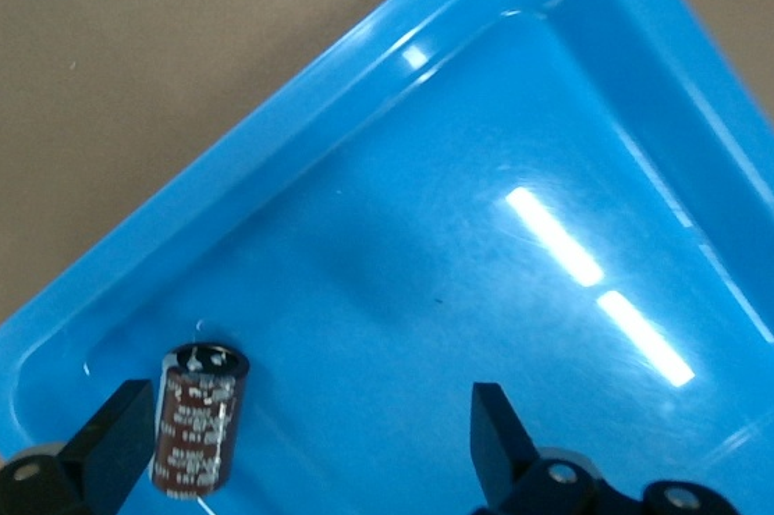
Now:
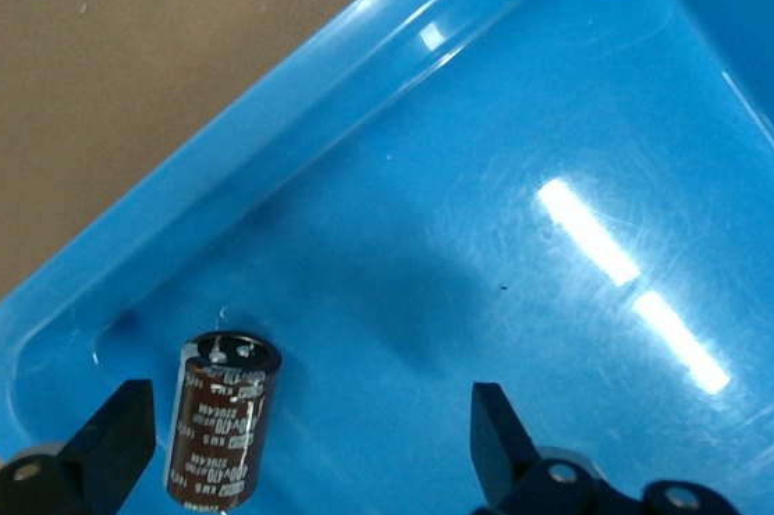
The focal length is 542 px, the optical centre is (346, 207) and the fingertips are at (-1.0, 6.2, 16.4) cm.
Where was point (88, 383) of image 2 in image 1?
[81, 390]
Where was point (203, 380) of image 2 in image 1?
[182, 386]
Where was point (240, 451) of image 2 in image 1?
[214, 446]
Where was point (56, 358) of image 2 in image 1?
[52, 370]
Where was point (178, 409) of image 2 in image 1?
[161, 411]
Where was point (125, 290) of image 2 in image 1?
[115, 308]
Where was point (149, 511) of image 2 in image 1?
[139, 505]
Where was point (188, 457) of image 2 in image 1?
[170, 451]
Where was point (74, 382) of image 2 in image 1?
[69, 389]
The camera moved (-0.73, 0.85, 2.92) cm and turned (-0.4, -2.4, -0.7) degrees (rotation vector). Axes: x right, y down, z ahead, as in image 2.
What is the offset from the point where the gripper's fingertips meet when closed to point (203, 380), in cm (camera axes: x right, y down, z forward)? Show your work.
Match in image 1: (182, 386)
Lens distortion: small
Corrected for the turn = (182, 386) rotated by (0.4, 2.4, 0.7) degrees = (205, 378)
Disparity in x = 205 − 203 = 2 px, too small to triangulate
Depth ≈ 15.2 cm
Right of the camera = (x − centre x) × depth ÷ focal length = (203 − 346) × 15.2 ÷ 542 = -4.0 cm
Down from the camera = (y − centre y) × depth ÷ focal length = (380 − 207) × 15.2 ÷ 542 = 4.9 cm
Offset = (right, down, depth) − fingertips = (-4.0, 4.9, 15.2) − (-1.0, 6.2, 16.4) = (-3.0, -1.3, -1.2) cm
Is that point where the fingertips would close? maybe
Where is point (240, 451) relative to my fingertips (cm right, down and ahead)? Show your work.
Match in image 1: (214, 446)
Lens distortion: small
Corrected for the turn = (214, 446) rotated by (0.4, 2.4, 0.7) degrees = (235, 438)
Disparity in y = 438 − 451 = -13 px
Pixels from centre = 438 − 207 = 231 px
Depth = (focal length × move down − pixels from centre × move ahead) ÷ disparity = (542 × 0.85 − 231 × 2.92) ÷ (-13) = (460.7 − 674.52) ÷ (-13) = -213.82 ÷ (-13) = 16.4 cm
Right of the camera = (x − centre x) × depth ÷ focal length = (240 − 346) × 16.4 ÷ 542 = -3.2 cm
Down from the camera = (y − centre y) × depth ÷ focal length = (451 − 207) × 16.4 ÷ 542 = 7.4 cm
Offset = (right, down, depth) − fingertips = (-3.2, 7.4, 16.4) − (-1.0, 6.2, 16.4) = (-2.2, 1.2, 0.0) cm
Is that point where the fingertips would close? maybe
